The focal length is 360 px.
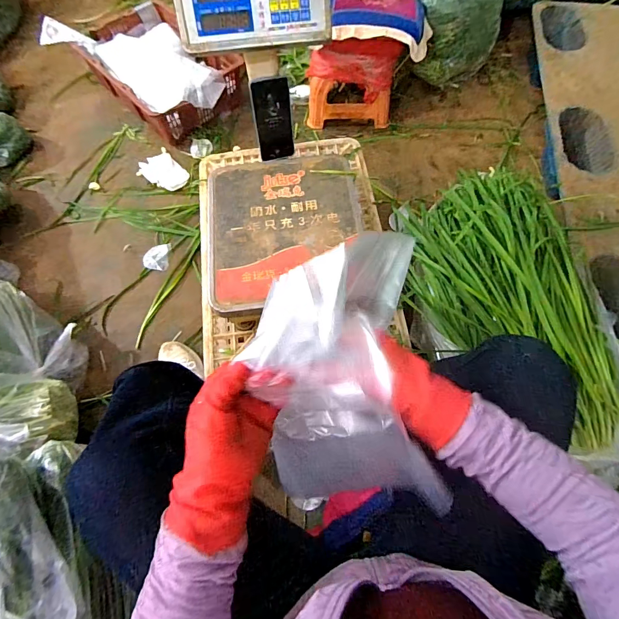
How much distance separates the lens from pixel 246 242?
674mm

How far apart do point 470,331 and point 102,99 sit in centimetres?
131.0

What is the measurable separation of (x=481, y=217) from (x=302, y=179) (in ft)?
1.14

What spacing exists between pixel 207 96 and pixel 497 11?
32.03 inches

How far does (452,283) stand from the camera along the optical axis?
25.55 inches

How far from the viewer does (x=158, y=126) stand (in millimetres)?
1030

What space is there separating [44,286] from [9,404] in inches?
15.30

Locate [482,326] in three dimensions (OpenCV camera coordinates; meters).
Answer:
(0.292, 0.028, 0.609)

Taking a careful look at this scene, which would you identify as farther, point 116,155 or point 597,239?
point 116,155

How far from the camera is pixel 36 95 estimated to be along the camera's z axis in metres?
1.20

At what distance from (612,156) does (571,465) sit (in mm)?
889

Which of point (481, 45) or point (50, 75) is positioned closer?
point (481, 45)

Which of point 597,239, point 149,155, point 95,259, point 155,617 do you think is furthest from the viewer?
point 149,155

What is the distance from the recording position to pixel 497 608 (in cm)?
22.3

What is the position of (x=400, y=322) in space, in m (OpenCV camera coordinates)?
(0.174, 0.025, 0.690)

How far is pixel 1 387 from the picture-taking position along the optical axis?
0.64m

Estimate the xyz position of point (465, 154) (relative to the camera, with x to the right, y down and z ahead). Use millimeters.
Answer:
(451, -448, 1041)

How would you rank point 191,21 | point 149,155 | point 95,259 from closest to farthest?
point 191,21, point 95,259, point 149,155

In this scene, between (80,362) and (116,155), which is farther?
(116,155)

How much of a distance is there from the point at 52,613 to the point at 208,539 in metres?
0.29

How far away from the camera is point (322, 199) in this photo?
0.70 meters

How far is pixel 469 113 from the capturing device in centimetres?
109.9

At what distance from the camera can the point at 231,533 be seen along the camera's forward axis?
31.6cm
